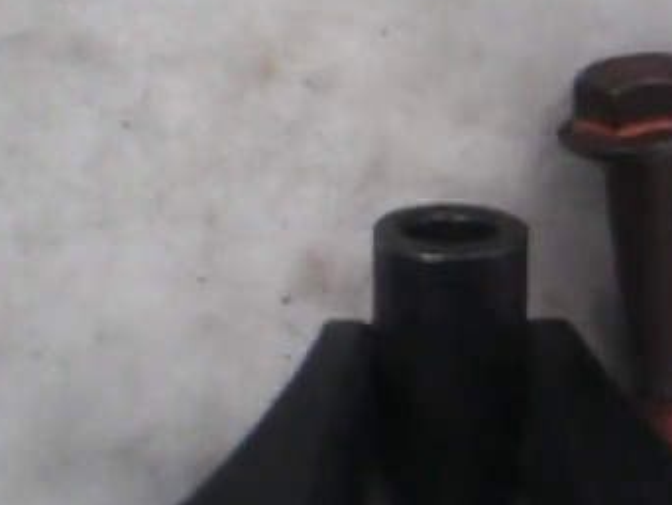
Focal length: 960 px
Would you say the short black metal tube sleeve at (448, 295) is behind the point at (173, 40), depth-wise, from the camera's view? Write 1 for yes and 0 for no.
0
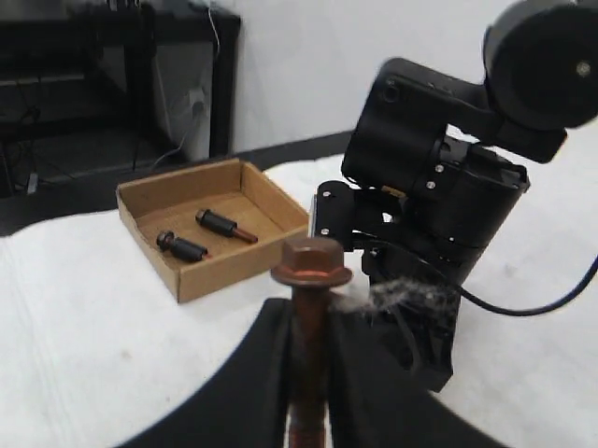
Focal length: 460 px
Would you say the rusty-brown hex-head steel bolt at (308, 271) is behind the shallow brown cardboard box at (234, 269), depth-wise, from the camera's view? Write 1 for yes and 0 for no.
0
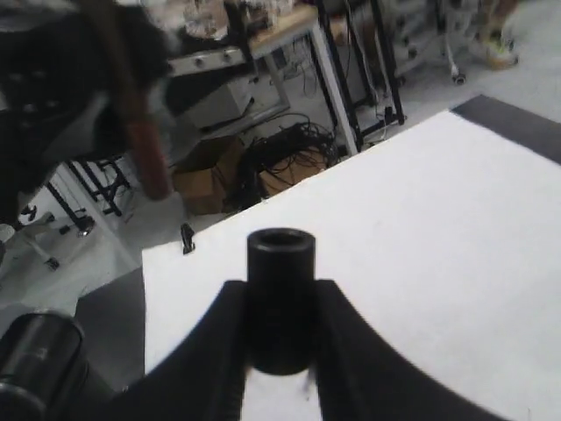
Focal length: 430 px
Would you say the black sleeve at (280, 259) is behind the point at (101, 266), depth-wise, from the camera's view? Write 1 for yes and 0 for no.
0
